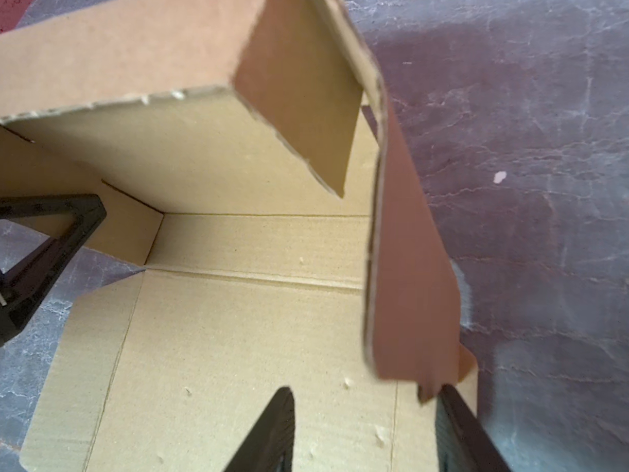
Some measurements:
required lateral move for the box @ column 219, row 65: left
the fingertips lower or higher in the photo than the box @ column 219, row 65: lower
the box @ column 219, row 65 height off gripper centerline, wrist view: 8.0 centimeters up
